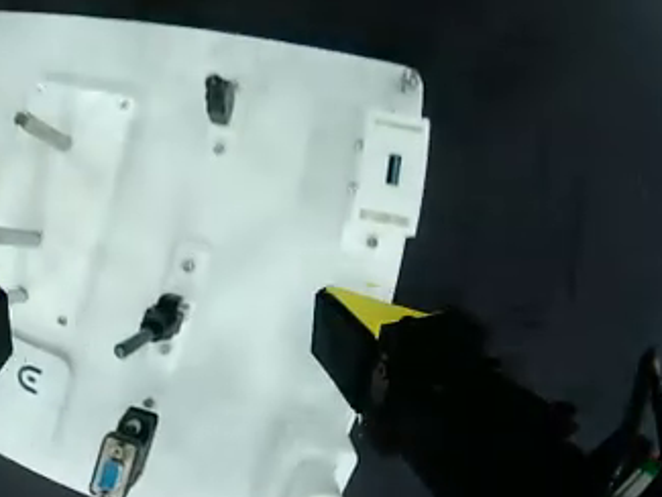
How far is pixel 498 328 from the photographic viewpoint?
21.1cm

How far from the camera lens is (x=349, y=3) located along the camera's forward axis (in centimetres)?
19.9

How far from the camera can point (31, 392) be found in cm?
16.6

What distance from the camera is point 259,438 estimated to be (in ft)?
0.59

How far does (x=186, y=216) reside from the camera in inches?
7.01

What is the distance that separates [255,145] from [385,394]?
13.1 centimetres

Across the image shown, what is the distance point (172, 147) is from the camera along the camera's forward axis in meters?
0.18

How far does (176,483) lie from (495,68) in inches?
10.27

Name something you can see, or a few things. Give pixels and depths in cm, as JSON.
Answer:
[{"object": "white socket block", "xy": [390, 172], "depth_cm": 16.9}, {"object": "black plug", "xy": [151, 322], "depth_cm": 14.0}]

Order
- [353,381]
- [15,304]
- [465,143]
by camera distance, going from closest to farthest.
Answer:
1. [353,381]
2. [15,304]
3. [465,143]

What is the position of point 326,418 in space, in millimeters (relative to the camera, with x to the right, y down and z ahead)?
(3, 76, 184)

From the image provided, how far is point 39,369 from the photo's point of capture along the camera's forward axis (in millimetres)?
166

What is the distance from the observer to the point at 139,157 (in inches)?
6.92

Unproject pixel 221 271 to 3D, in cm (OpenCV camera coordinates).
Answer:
(-4.6, 1.0, 17.9)

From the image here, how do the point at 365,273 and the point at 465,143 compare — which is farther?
the point at 465,143

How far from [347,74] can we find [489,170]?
0.09 metres

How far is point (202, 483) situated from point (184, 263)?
0.11 meters

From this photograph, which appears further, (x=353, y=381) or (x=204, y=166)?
(x=204, y=166)
